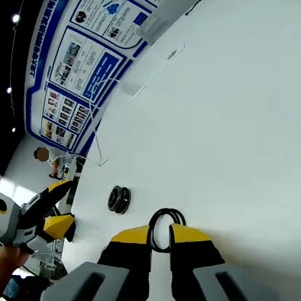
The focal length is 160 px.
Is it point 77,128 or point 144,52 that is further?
point 77,128

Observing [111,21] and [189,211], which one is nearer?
[189,211]

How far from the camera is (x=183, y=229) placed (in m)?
0.103

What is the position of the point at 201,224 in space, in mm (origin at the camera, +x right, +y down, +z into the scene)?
(39, 58, 114)

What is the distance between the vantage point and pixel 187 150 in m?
0.170

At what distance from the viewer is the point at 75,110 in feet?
9.299

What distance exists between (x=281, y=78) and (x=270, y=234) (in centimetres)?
12.4

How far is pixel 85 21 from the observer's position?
1489 mm

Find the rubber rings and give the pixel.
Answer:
(165,216)

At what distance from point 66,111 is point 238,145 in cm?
334.4

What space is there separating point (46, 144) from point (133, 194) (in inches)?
181.27

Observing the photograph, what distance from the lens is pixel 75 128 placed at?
3257mm

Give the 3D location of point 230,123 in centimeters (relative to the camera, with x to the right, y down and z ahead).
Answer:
(7.2, -2.5, 13.2)

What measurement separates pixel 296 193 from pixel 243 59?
15.9cm

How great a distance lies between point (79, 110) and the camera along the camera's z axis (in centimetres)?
283.9

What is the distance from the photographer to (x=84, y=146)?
3.740 m

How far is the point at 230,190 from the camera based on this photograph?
10.6cm

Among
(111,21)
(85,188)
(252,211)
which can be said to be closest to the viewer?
(252,211)
